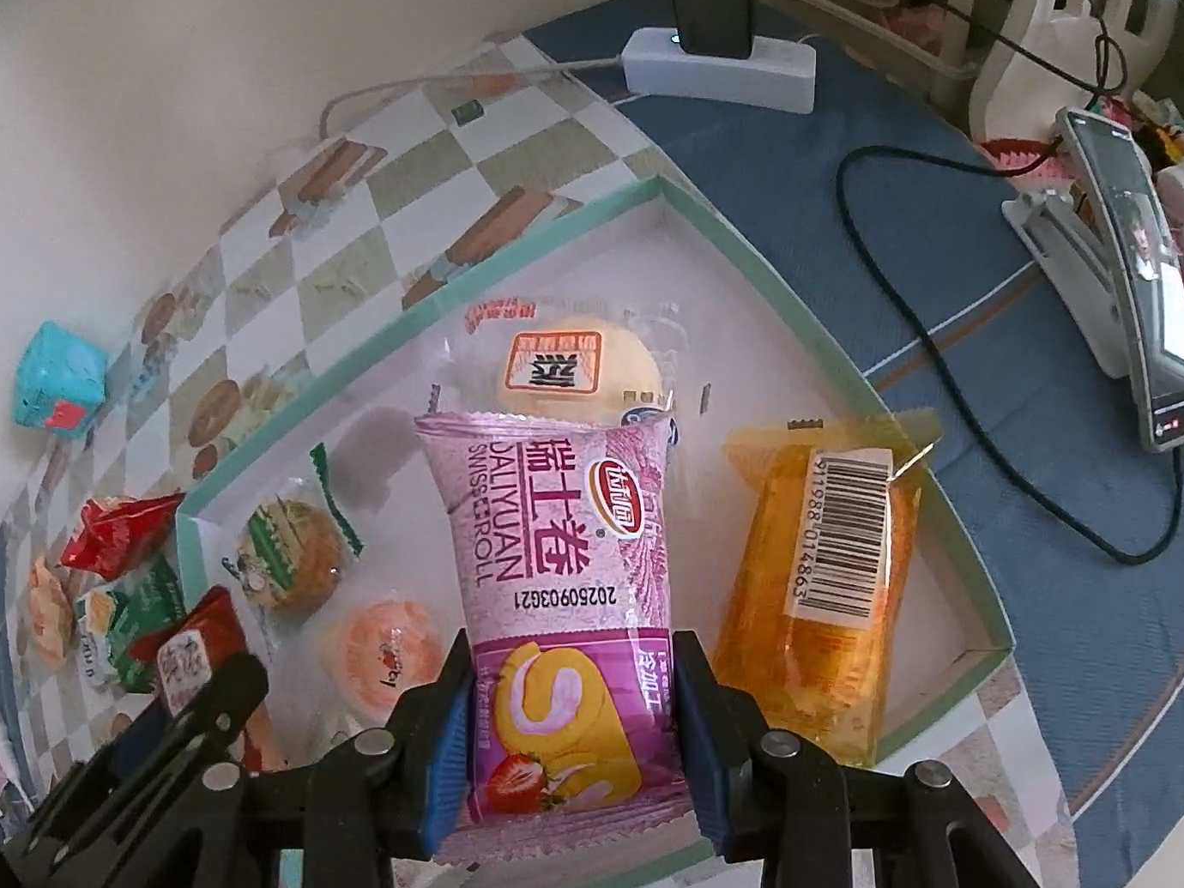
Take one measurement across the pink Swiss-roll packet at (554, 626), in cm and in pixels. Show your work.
Real size ~ 3.9 cm
Edges: (467, 631), (670, 621)
Size in the image = sqrt((670 - 467)**2 + (631 - 621)**2) = 203 px
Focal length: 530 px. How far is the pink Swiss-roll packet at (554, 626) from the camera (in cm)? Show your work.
Distance from the camera = focal length * real size / size in the image = 530 * 3.9 / 203 = 10.2 cm
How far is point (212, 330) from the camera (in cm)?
29.9
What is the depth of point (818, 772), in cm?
6.5
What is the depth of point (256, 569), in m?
0.207
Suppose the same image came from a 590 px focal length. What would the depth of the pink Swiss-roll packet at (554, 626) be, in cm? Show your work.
Distance from the camera = focal length * real size / size in the image = 590 * 3.9 / 203 = 11.3 cm
